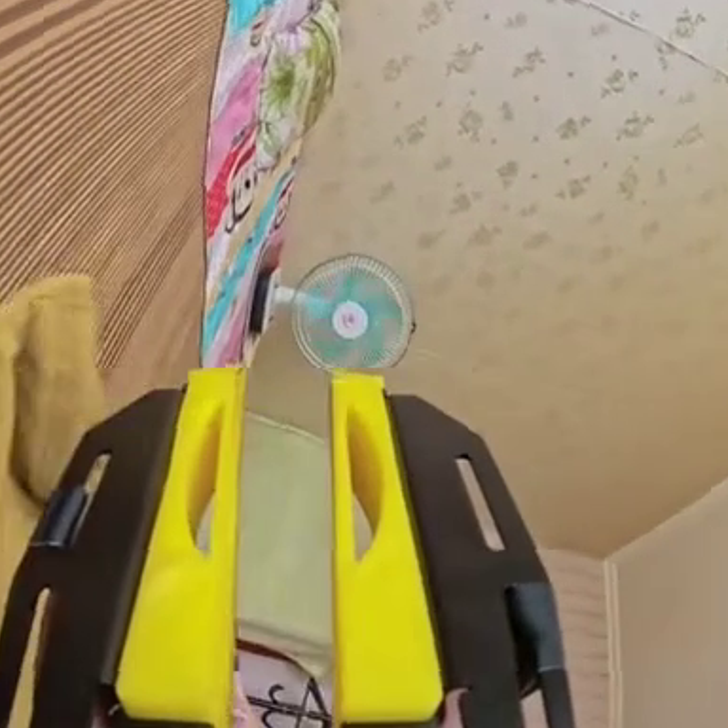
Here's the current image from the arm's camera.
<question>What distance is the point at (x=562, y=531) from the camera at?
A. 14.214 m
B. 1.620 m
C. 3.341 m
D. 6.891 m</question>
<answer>C. 3.341 m</answer>
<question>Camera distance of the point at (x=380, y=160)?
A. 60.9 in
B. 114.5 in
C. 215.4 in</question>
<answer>A. 60.9 in</answer>
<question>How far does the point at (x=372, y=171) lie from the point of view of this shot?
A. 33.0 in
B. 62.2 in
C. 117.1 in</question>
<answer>B. 62.2 in</answer>
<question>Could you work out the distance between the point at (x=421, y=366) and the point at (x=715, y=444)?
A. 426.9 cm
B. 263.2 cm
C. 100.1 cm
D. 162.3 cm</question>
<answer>D. 162.3 cm</answer>
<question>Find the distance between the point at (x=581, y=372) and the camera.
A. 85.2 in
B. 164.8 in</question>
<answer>A. 85.2 in</answer>
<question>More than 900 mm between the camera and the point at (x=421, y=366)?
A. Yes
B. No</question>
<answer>A. Yes</answer>
